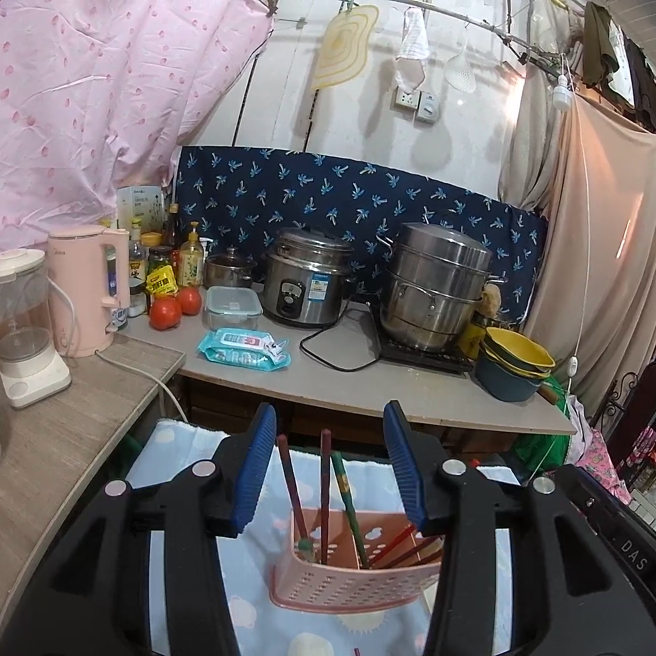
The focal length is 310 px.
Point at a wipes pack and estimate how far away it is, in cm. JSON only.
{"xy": [244, 348], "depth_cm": 64.7}
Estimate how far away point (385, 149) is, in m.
1.03
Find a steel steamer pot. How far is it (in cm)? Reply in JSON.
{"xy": [434, 288], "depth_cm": 75.0}
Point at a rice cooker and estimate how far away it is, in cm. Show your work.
Location: (305, 283)
Edge pixels: (293, 325), (315, 232)
Apparent size = √((315 - 293)² + (325 - 232)²) = 96 px
Real size ≈ 26.7 cm
Distance from the camera = focal length × real size / apparent size = 310 × 26.7 / 96 = 86.2 cm
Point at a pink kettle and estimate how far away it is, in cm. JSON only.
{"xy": [86, 288], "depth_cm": 44.4}
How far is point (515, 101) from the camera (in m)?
0.89
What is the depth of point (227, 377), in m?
0.60
